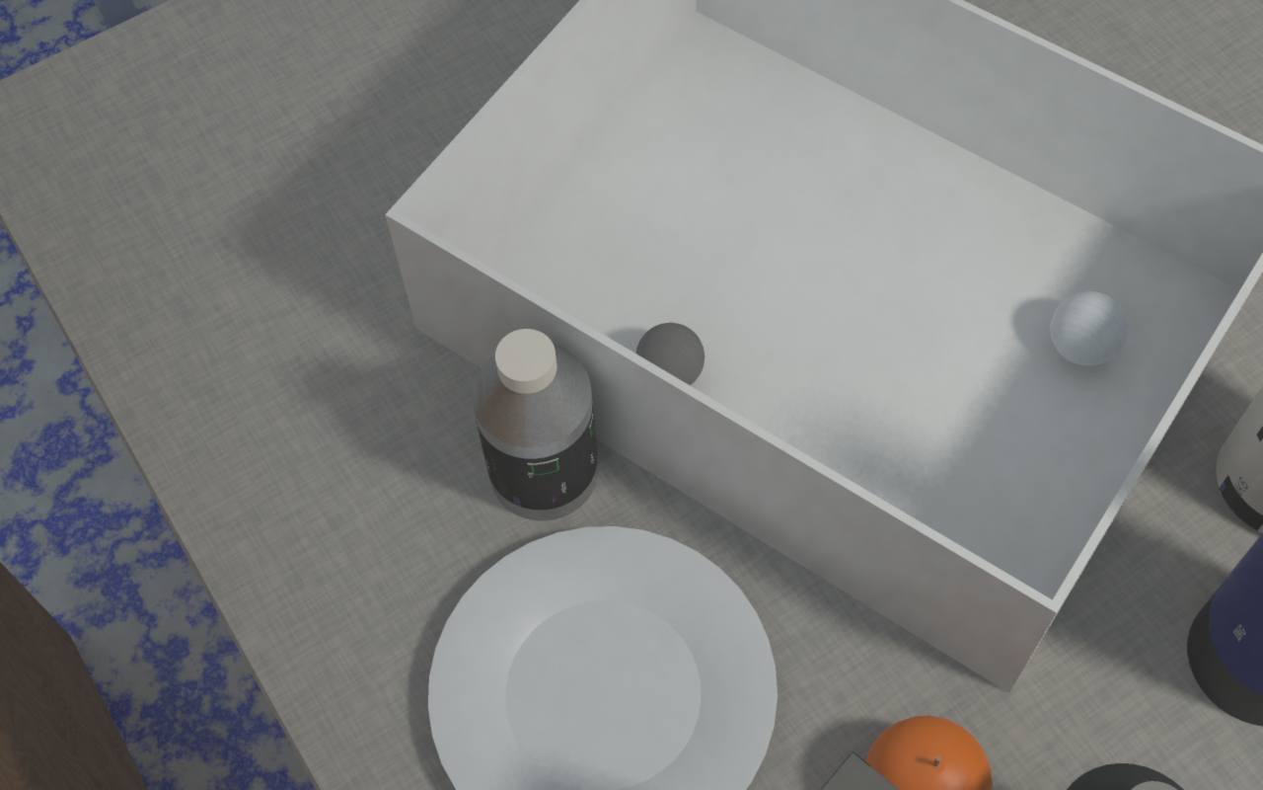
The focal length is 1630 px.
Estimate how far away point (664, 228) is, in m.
1.002
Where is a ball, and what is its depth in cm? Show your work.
Pixel: (673, 351)
Edge pixels: (647, 331), (703, 365)
Size in the image = √((703 − 647)² + (365 − 331)²) = 66 px
True size ≈ 3.7 cm
Depth = focal length × true size / size in the image = 1630 × 3.7 / 66 = 91.4 cm
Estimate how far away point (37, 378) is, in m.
1.849
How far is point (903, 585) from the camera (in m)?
0.837
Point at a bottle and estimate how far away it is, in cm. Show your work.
Pixel: (536, 427)
Edge pixels: (479, 436), (593, 413)
Size in the image = √((593 − 479)² + (436 − 413)²) = 116 px
True size ≈ 6.0 cm
Depth = focal length × true size / size in the image = 1630 × 6.0 / 116 = 84.3 cm
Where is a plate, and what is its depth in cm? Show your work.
Pixel: (603, 671)
Edge pixels: (433, 658), (773, 658)
Size in the image = 773 − 433 = 340 px
True size ≈ 18.0 cm
Depth = focal length × true size / size in the image = 1630 × 18.0 / 340 = 86.3 cm
